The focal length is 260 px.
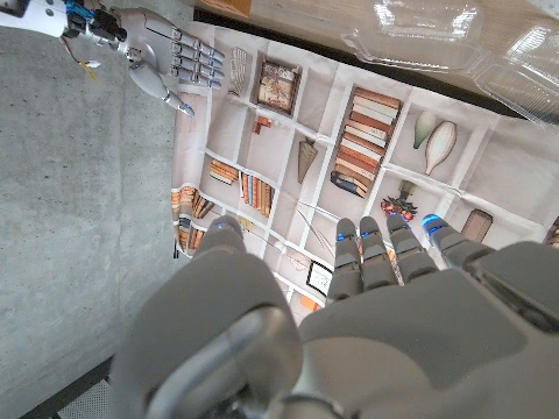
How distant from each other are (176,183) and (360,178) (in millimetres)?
768

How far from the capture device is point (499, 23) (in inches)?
9.88

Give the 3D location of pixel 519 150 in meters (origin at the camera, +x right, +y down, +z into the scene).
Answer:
(0.535, -0.121, 0.515)

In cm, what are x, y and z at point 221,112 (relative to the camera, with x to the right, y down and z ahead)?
(-20.0, -32.2, 98.7)

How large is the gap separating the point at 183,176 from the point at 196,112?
24.7 cm

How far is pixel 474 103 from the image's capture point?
567mm

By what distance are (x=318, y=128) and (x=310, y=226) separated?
0.940 ft

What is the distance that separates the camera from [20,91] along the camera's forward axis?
32.09 inches

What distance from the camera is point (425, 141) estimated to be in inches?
24.48

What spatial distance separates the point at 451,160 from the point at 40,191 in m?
1.244

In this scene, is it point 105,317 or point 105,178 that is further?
point 105,317

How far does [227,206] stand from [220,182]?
9.0 cm

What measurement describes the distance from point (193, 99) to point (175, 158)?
225 mm

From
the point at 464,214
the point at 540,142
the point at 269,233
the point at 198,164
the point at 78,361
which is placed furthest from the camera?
the point at 78,361

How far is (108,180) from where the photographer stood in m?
1.114

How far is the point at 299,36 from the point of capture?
74.1 cm

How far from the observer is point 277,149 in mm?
882

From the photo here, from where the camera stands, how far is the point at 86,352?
1337 millimetres

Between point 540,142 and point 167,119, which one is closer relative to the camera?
point 540,142

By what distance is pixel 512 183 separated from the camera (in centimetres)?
52.8

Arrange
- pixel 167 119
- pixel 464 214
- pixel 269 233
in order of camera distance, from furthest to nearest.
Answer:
pixel 167 119 > pixel 269 233 > pixel 464 214

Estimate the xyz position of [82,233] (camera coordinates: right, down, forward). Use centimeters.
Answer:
(-75.4, 8.9, 110.9)

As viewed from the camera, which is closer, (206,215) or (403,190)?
(403,190)
